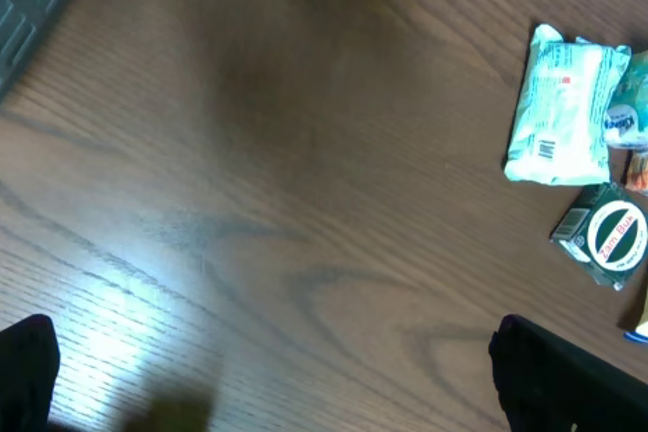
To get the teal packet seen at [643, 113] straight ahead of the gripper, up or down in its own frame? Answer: down
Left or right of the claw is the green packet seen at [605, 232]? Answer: right
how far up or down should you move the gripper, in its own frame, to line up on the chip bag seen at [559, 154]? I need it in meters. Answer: down: 0.059 meters
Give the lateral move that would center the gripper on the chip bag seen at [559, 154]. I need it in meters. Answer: right: 0.221 meters
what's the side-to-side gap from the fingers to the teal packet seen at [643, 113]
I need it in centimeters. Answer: right: 27.8 centimeters
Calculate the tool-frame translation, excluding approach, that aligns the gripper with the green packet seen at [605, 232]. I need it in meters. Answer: right: 0.266 meters / down: 0.119 meters
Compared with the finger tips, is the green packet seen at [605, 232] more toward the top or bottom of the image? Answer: top
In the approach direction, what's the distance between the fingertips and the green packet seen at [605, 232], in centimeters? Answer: approximately 23.1 centimeters
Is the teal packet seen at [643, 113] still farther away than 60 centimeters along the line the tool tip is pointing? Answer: no
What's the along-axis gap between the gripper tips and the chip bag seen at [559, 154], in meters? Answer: approximately 0.247 meters
